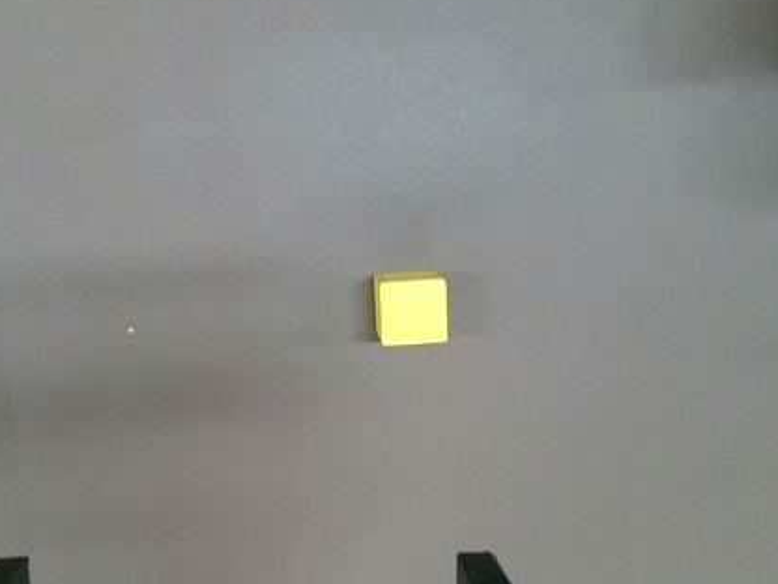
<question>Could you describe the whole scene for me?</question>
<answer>A yellow block with slightly rounded corners sits on a plain grey surface, with soft shadows around it. Two dark gripper tips poke in at the bottom edge, and a tiny pale speck lies on the surface to the left of the block.</answer>
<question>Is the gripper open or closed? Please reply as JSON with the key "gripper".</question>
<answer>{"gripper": "open"}</answer>
<question>Compute the displacement from the fingertips to the yellow block at (410, 309) in the end-effector frame. I need it in mm. Just the number. Count right and up and forward as positive.</question>
<answer>[103, 11, 383]</answer>
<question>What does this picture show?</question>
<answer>It shows a single yellow block on a plain grey surface, seen from above by a camera on a gripper.</answer>
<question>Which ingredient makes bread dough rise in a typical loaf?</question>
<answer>Yeast</answer>
